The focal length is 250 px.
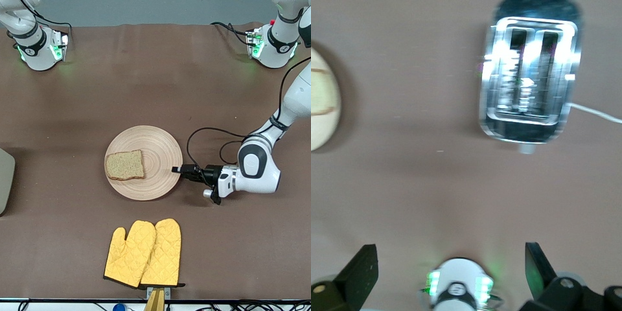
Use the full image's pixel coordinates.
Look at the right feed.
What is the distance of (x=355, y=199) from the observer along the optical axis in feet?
2.424

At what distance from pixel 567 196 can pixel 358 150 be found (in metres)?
0.587

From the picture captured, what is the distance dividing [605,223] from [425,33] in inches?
26.77

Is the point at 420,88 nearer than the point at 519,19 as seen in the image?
No

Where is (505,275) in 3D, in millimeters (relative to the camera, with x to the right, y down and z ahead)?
(120, 365, 760)

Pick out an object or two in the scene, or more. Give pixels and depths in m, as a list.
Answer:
- toaster [530, 77]: 0.450 m

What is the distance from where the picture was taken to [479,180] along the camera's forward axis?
68.2 centimetres

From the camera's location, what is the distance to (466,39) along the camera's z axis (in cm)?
58.7

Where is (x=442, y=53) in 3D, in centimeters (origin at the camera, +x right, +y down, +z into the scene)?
(-5.8, -24.5, 60.1)

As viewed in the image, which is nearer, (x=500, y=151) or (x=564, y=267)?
(x=500, y=151)

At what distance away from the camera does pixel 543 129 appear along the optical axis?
17.62 inches

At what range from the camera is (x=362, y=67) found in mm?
631

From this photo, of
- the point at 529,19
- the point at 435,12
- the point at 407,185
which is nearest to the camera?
the point at 529,19

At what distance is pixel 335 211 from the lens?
2.486 feet

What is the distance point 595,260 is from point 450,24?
745 mm

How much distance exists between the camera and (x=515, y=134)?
0.456m

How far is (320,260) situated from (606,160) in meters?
0.920

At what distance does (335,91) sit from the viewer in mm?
642
